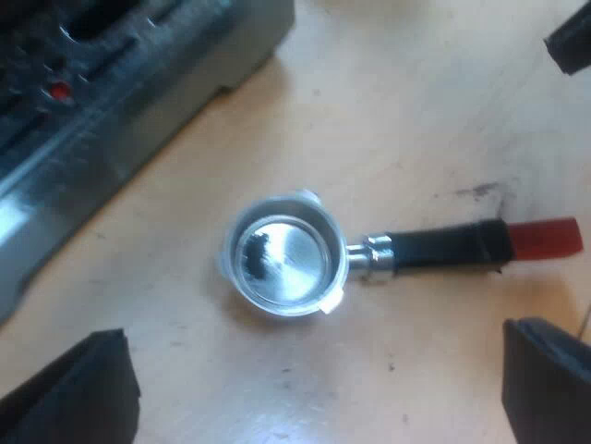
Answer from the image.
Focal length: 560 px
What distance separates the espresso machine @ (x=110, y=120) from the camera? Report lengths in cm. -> I'd say 26.5 cm.
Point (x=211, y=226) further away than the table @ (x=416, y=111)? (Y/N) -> N
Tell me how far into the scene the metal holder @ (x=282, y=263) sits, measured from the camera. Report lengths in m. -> I'd say 0.287 m.
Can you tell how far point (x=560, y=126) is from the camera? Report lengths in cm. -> Approximately 39.6 cm.
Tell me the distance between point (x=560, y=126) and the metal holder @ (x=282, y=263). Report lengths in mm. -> My estimate is 238 mm.
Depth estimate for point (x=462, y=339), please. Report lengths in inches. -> It's roughly 12.3 in from the lens.
